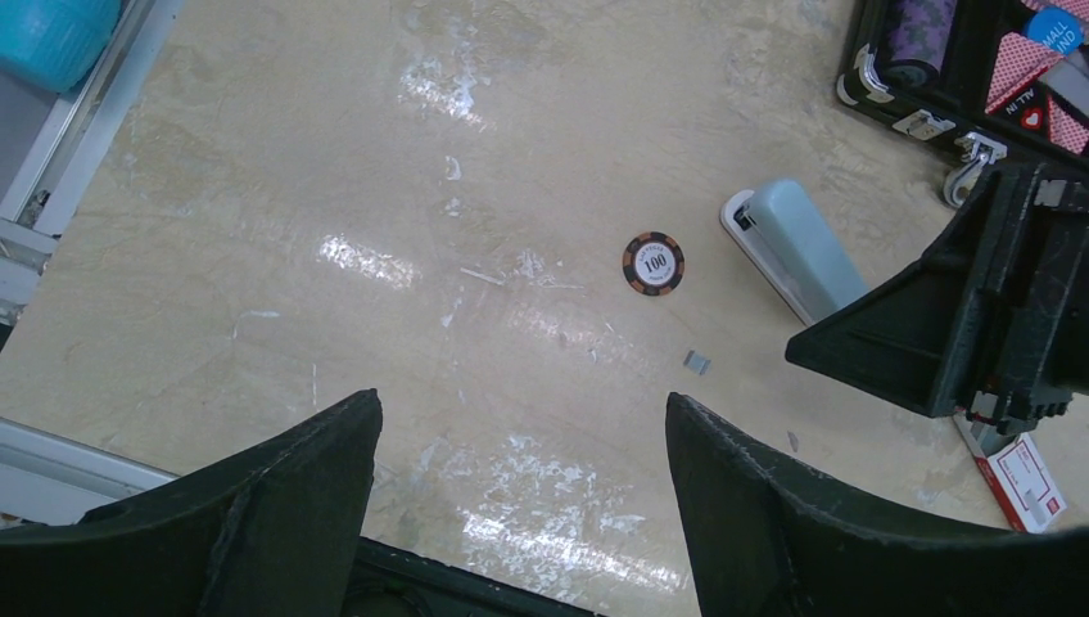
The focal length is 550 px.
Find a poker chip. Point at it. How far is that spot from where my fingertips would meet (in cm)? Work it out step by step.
Where the fingertips would meet: at (523, 404), depth: about 14.8 cm
Poker chip: at (651, 262), depth: about 34.2 cm
Ahead = object depth - fingertip depth = 34.2 - 14.8 = 19.4 cm
Right of the fingertips: about 6.9 cm
Down from the fingertips: about -5.5 cm
Straight-line distance = sqrt(ahead^2 + right^2 + down^2) = sqrt(19.4^2 + 6.9^2 + (-5.5)^2) = 21.3 cm
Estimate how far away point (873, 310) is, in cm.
24.8
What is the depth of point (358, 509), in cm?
13.0
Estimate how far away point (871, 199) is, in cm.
37.8
